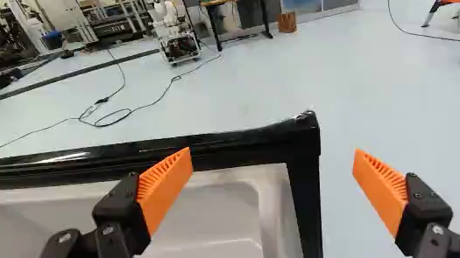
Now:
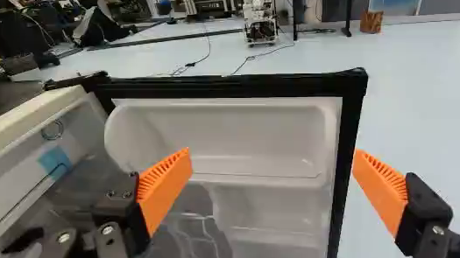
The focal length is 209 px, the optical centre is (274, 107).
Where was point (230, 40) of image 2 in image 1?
[148, 63]
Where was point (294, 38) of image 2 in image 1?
[219, 49]
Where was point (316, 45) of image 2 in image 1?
[243, 52]
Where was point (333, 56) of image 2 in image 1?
[261, 60]
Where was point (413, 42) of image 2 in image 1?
[325, 34]
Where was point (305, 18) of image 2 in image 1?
[225, 27]
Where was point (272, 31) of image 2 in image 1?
[194, 46]
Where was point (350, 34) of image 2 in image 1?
[271, 36]
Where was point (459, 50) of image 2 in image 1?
[362, 34]
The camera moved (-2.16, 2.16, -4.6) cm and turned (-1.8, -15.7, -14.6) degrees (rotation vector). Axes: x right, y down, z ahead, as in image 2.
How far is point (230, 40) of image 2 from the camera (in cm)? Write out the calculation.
Same point in image 1: (148, 63)
Lens distortion: small
Without the rotation = (148, 63) rotated by (1.8, 15.7, 14.6) degrees = (229, 40)
Shift in x = 229 - 230 = -1 px, too small to triangulate
Estimated depth ≈ 381.2 cm
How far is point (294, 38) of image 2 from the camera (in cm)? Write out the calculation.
Same point in image 1: (219, 49)
Lens distortion: small
Without the rotation = (219, 49) rotated by (1.8, 15.7, 14.6) degrees = (293, 39)
Shift in x = 293 - 294 = -1 px, too small to triangulate
Estimated depth ≈ 350.2 cm
